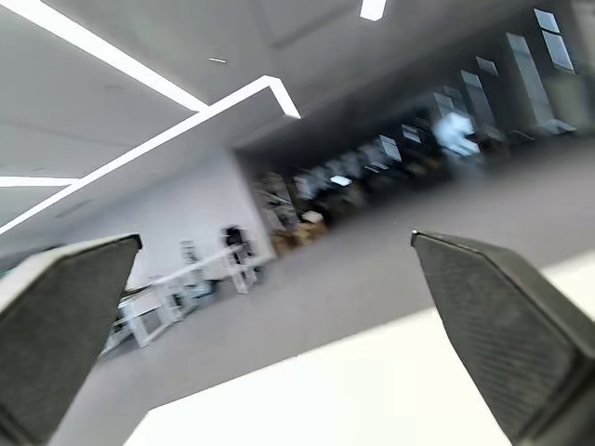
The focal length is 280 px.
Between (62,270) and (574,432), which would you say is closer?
(574,432)

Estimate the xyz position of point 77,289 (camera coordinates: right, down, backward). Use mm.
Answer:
(-57, 14, -73)

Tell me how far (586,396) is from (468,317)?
1.13 inches

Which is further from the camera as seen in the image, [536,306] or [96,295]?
[96,295]

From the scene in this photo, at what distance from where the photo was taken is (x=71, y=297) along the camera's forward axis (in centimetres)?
7.1

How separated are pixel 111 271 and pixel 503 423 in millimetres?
109

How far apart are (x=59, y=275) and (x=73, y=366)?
2.4 centimetres

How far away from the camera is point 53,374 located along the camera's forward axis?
6.7cm

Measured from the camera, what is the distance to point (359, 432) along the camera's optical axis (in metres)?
0.320

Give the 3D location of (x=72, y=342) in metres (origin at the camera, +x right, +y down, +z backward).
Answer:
(-0.057, 0.028, -0.072)

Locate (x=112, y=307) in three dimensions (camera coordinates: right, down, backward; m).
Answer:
(-0.056, 0.022, -0.086)

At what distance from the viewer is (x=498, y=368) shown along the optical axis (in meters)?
0.062

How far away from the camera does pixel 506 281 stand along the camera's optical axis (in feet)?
0.191

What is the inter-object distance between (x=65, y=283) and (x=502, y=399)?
0.346 ft

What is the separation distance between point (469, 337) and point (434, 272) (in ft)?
0.068

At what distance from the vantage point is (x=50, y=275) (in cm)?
6.6

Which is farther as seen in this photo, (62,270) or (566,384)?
(62,270)

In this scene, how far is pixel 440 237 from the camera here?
0.272 feet

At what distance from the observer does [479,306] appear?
0.218 feet

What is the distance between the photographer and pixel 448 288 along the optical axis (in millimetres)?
79

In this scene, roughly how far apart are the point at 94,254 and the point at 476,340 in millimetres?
103
